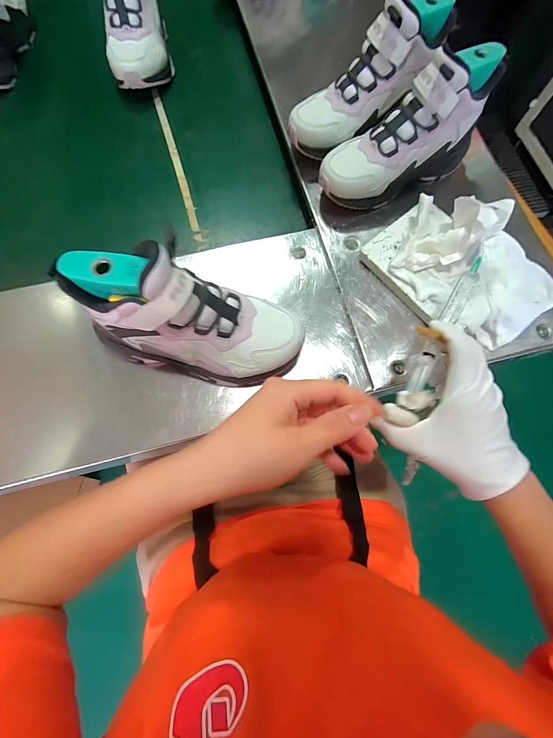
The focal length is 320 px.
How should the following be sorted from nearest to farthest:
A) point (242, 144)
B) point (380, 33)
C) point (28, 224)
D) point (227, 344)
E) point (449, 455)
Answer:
1. point (449, 455)
2. point (227, 344)
3. point (380, 33)
4. point (28, 224)
5. point (242, 144)

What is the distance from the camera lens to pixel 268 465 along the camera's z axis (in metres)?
0.20

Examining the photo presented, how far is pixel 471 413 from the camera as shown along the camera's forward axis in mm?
271

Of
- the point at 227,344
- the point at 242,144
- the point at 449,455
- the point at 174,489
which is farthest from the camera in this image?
the point at 242,144

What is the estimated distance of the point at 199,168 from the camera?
0.51m

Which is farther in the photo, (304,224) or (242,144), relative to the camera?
(242,144)

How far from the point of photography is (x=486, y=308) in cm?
38.3

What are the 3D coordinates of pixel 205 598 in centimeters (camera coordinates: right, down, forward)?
(-5.3, 17.2, 24.1)

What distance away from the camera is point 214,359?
1.070ft

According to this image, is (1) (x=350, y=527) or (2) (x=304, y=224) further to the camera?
(2) (x=304, y=224)

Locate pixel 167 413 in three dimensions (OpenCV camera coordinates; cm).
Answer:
(-12.3, 5.0, 36.4)

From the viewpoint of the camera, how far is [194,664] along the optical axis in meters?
0.19

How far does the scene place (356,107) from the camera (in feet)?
1.35

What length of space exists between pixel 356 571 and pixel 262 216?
1.528 ft

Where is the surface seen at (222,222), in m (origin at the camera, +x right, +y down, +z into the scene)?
(-0.081, -0.217, 0.478)

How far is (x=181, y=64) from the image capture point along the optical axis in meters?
0.57

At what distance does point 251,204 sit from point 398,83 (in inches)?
9.37

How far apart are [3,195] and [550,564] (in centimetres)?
79.9

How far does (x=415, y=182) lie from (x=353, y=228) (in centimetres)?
12.1

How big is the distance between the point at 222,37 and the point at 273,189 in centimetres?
34.6

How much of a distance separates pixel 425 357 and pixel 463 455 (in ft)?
0.30

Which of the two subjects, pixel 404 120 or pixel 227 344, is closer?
pixel 227 344

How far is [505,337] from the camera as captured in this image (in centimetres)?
39.1
